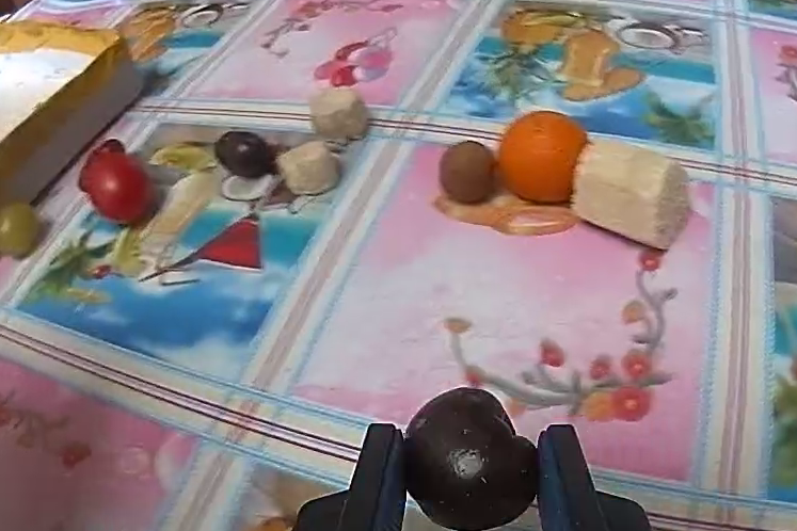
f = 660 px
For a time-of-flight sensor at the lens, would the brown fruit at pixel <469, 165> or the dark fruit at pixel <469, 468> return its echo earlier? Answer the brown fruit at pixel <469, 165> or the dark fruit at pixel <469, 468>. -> the dark fruit
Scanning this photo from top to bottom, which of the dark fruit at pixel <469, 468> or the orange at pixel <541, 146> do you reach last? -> the dark fruit
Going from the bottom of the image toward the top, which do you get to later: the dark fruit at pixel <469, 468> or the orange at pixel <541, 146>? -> the orange
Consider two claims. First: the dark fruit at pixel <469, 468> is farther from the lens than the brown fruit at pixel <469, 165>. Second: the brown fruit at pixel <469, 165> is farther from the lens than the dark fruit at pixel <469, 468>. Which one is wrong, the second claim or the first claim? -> the first claim
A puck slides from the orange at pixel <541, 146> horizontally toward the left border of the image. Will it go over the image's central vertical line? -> yes
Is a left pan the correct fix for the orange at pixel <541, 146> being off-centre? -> no
